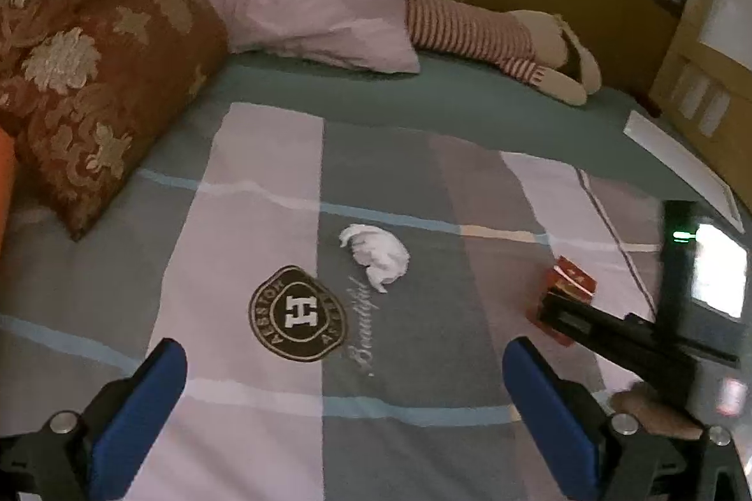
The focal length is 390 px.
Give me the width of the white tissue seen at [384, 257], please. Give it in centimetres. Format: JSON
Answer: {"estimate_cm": 3.8}
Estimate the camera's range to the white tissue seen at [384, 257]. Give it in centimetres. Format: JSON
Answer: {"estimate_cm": 32.7}
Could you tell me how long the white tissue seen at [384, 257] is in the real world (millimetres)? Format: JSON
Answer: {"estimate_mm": 58}
